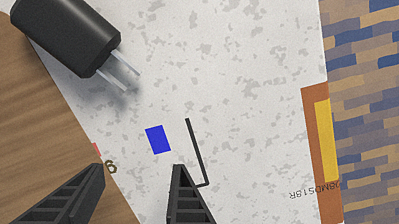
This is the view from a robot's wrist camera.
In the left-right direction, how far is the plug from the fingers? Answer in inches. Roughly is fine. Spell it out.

left: one inch

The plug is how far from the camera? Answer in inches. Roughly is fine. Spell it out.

five inches

